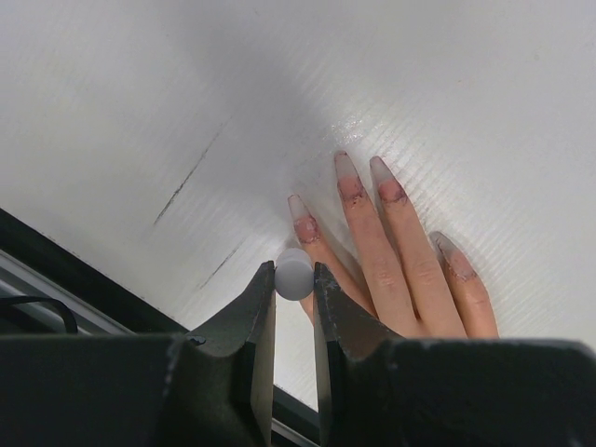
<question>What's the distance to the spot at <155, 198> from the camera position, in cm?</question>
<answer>Around 18.1 cm.</answer>
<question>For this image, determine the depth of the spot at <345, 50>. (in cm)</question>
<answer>Looks like 15.9 cm.</answer>
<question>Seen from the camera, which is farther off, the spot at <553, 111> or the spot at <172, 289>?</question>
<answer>That's the spot at <172, 289>.</answer>
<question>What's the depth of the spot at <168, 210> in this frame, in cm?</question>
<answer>The depth is 18.4 cm.</answer>
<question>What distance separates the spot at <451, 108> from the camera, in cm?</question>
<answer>Roughly 16.7 cm from the viewpoint.</answer>
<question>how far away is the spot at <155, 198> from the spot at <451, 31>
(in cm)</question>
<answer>The distance is about 15.6 cm.</answer>
